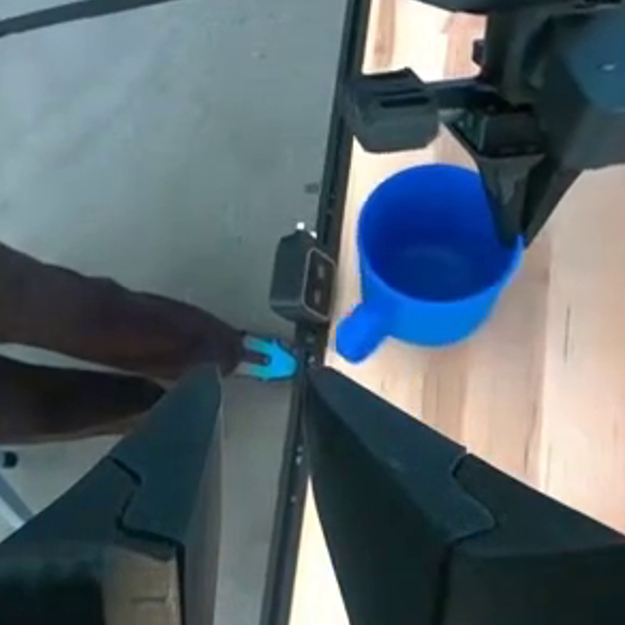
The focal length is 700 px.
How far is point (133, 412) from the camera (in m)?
1.265
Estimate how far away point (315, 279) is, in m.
0.467
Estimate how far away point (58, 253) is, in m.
1.841
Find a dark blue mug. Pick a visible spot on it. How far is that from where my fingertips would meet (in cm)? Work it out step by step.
Where the fingertips would meet: pixel (279, 397), depth: about 10.9 cm
Dark blue mug: pixel (431, 266), depth: about 42.2 cm
Ahead = object depth - fingertip depth = 42.2 - 10.9 = 31.3 cm
Right of the fingertips: about 12.2 cm
Down from the fingertips: about -2.6 cm
Distance = sqrt(ahead^2 + right^2 + down^2) = sqrt(31.3^2 + 12.2^2 + (-2.6)^2) = 33.7 cm
